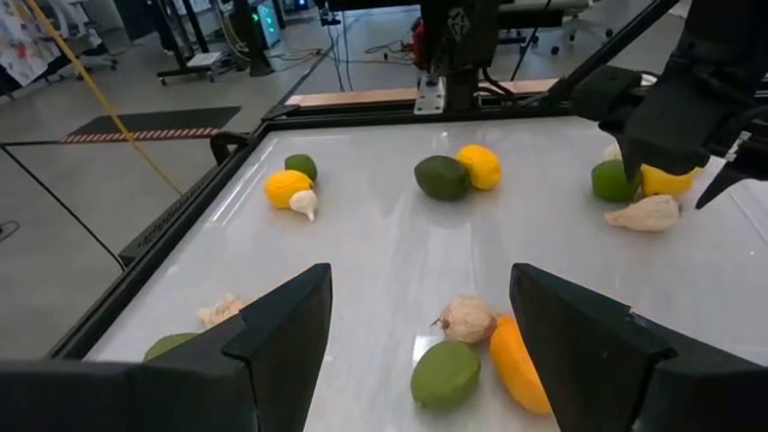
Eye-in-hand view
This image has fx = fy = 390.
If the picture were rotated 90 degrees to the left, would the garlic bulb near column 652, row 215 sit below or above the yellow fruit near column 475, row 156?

Above.

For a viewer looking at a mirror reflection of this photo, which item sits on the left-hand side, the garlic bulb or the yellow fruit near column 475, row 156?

The garlic bulb.

